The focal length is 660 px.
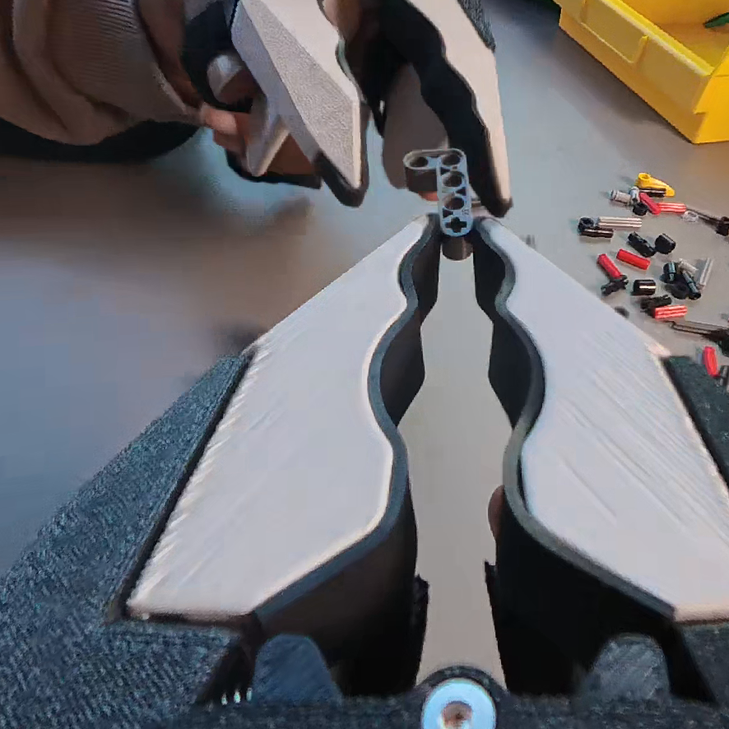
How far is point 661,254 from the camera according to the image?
308 millimetres

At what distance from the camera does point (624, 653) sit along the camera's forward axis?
0.060 meters

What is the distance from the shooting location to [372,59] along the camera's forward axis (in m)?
0.233

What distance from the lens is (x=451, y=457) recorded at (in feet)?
0.756

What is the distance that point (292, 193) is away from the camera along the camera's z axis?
1.074 ft

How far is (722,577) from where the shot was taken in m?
0.064

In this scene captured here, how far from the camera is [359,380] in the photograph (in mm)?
92

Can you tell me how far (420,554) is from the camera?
20.8 cm
